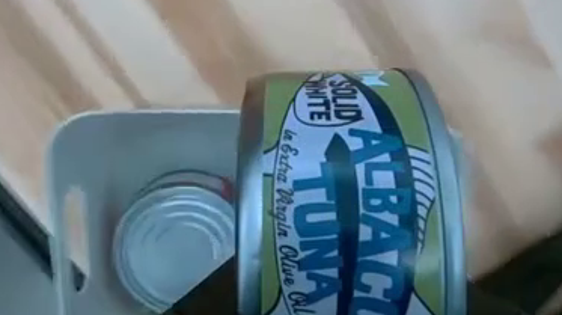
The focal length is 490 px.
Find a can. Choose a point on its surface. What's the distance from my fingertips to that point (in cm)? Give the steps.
Where the fingertips would meet: at (329, 266), depth ≈ 10.9 cm
Can: at (350, 196), depth ≈ 7.4 cm
Forward = object depth - fingertip depth = 7.4 - 10.9 = -3.5 cm
Right of the fingertips ≈ 0.0 cm
Down from the fingertips ≈ -1.6 cm
Straight-line distance = √(forward² + right² + down²) = √((-3.5)² + 0.0² + (-1.6)²) = 3.8 cm
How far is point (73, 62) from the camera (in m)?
0.283
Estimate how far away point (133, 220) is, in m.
0.275
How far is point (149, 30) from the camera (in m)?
0.280
